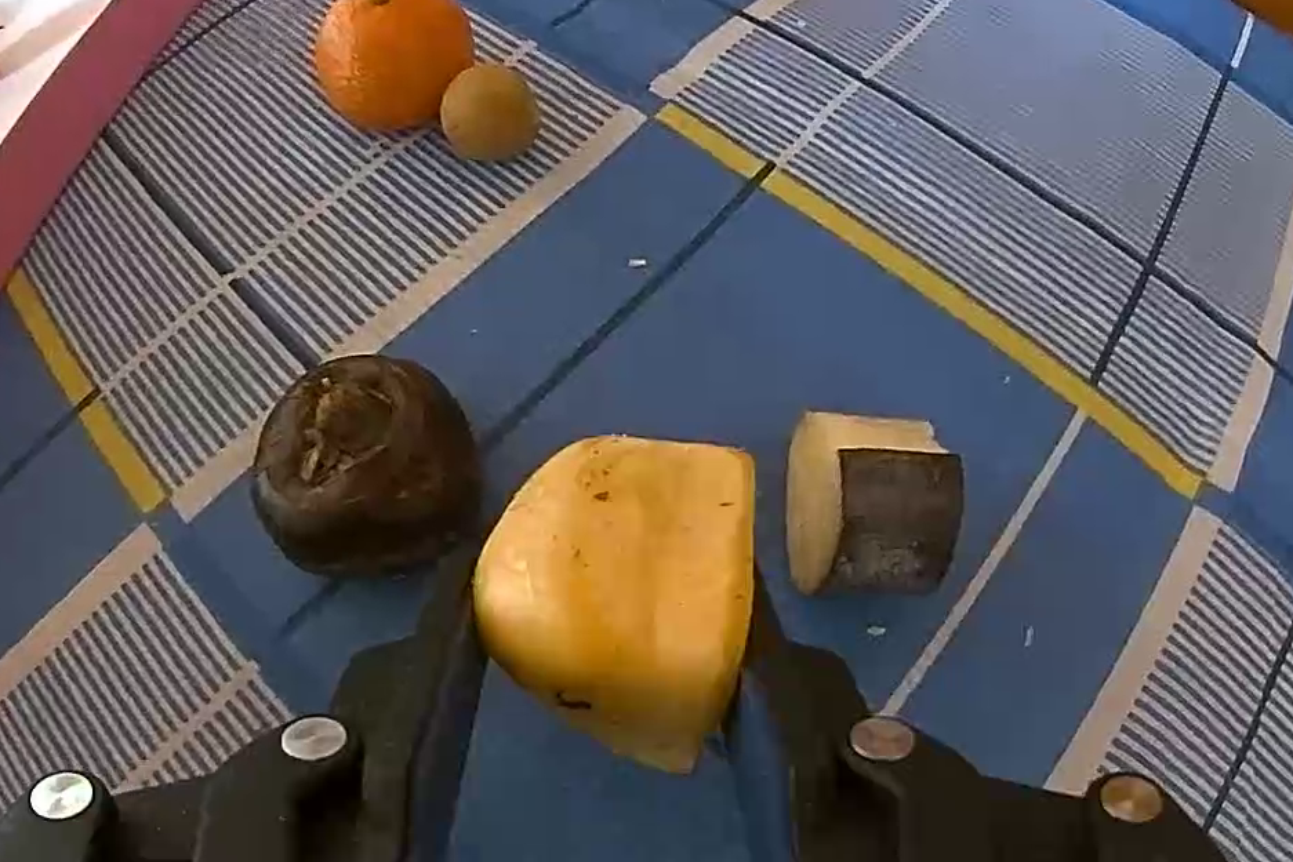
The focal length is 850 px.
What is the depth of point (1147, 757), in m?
0.130
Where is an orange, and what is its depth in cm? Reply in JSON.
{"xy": [393, 37], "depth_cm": 19.5}
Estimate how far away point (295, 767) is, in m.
0.072
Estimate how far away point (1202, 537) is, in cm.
15.2
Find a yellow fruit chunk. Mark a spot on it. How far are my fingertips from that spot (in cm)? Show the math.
Where the fingertips would meet: pixel (601, 585), depth ≈ 12.9 cm
Yellow fruit chunk: pixel (616, 560), depth ≈ 10.4 cm
Forward = object depth − fingertip depth = 10.4 − 12.9 = -2.5 cm
Right of the fingertips ≈ 0.2 cm
Down from the fingertips ≈ -1.0 cm
Straight-line distance = √(forward² + right² + down²) = √((-2.5)² + 0.2² + (-1.0)²) = 2.7 cm
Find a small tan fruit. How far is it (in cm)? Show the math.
Location: (486, 112)
Edges: (489, 62), (489, 162)
Size in pixels = 162 − 62 = 100 px
True size ≈ 2.5 cm
Distance = focal length × true size / size in pixels = 850 × 2.5 / 100 = 21.2 cm
